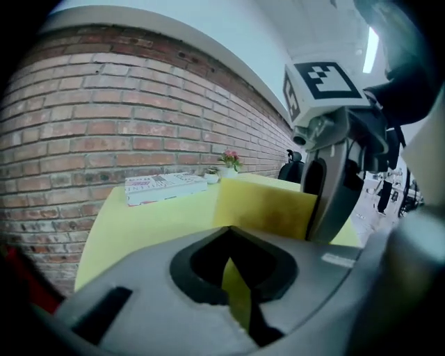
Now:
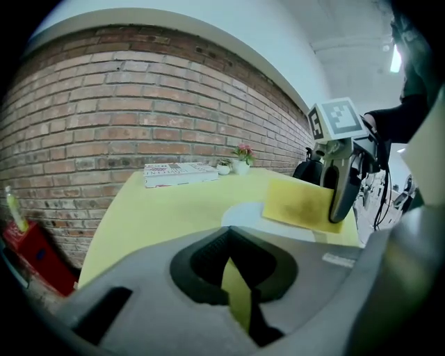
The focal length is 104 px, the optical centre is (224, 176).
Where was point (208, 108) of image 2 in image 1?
[192, 114]
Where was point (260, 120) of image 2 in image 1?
[243, 126]
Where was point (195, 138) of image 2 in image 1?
[178, 146]
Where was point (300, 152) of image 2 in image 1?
[282, 154]
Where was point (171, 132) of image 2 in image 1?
[152, 141]
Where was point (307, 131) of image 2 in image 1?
[287, 133]
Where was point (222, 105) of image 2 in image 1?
[206, 111]
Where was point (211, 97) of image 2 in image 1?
[194, 104]
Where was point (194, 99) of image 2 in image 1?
[176, 105]
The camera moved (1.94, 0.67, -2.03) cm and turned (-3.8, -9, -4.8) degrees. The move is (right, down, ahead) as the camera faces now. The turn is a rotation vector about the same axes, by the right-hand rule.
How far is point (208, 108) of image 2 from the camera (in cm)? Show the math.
Match in image 1: (192, 114)
Lens distortion: too large to triangulate
Depth by eye ≈ 45.9 cm
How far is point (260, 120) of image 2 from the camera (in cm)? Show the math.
Match in image 1: (243, 126)
Lens distortion: too large to triangulate
Depth by eye ≈ 66.1 cm
